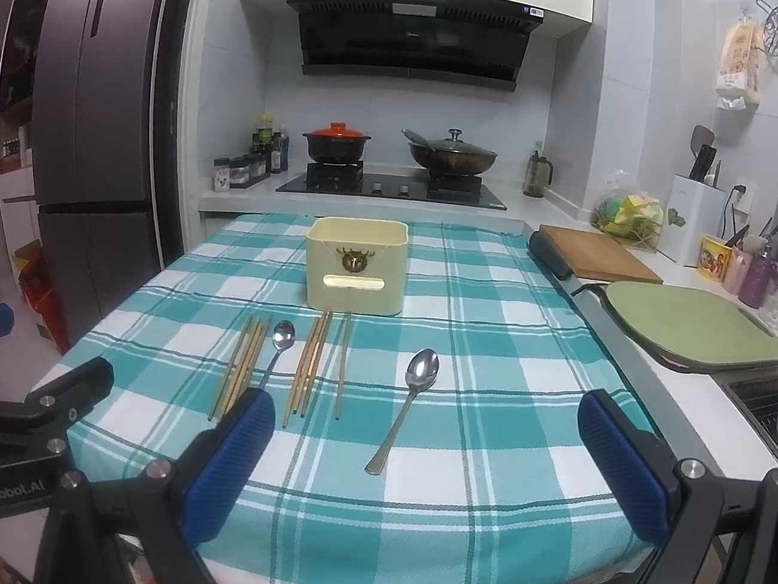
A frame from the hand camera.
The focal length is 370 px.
(1) Depth of the spoon at pixel (422,370) from the viewer? (Unit: centimetres) Leave out the unit.
Solution: 45.4
(2) Which is more close to camera, the cream utensil box at pixel (356,257) or the wooden board at pixel (595,257)?
Solution: cream utensil box
(3) Check whether the width of the cream utensil box at pixel (356,257) is under 7.5 centimeters.
Solution: No.
